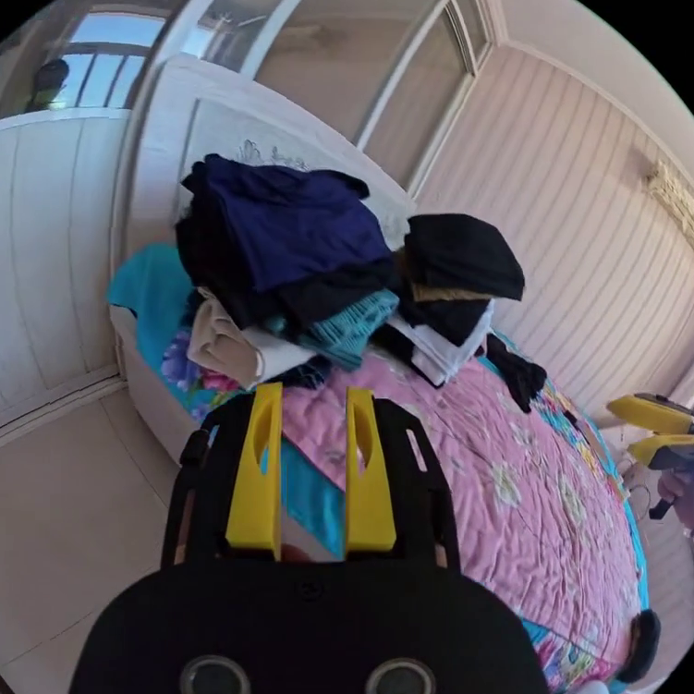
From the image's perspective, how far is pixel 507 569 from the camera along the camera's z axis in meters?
0.288

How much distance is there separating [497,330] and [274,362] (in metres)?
2.286

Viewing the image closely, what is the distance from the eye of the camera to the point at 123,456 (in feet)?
2.184

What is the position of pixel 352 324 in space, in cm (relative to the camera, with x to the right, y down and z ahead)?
(0.9, -3.5, 40.7)

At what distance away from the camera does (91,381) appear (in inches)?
30.17

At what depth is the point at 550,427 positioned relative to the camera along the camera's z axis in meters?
0.946

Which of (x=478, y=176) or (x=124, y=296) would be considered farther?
(x=478, y=176)

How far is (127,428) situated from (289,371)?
881 mm

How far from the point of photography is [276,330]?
0.369 metres

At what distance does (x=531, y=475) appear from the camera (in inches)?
22.43

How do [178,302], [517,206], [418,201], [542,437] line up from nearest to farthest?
[178,302] → [542,437] → [517,206] → [418,201]

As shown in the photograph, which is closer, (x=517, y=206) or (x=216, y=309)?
(x=216, y=309)

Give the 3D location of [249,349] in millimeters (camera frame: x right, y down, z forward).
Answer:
(-136, 2, 350)

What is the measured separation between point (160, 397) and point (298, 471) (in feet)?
1.396

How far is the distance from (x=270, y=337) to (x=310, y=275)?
0.356 ft

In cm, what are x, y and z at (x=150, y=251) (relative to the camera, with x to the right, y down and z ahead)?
(-49.3, -26.5, 53.0)

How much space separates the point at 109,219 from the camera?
53.5cm

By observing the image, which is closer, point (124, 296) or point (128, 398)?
point (124, 296)

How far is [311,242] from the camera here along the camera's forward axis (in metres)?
0.346

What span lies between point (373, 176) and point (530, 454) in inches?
59.65

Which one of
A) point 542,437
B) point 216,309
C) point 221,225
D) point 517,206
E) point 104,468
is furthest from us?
point 517,206

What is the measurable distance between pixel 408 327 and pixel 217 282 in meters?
0.421

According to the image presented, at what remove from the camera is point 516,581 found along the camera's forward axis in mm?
272
